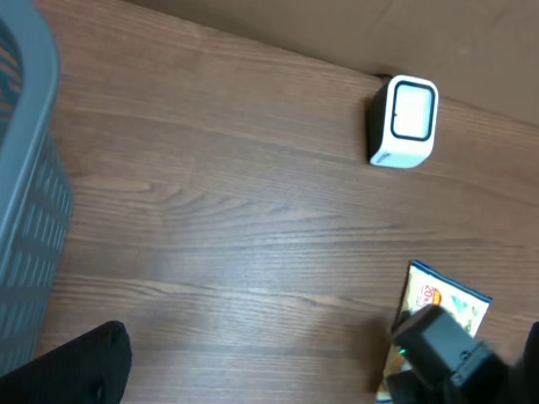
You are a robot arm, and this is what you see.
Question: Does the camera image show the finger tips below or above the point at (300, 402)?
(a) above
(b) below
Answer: (a) above

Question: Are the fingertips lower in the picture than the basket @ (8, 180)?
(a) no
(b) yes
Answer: (b) yes

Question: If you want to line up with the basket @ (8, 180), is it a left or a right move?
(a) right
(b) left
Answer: (b) left

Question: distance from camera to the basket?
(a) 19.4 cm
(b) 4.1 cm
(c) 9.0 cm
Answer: (a) 19.4 cm

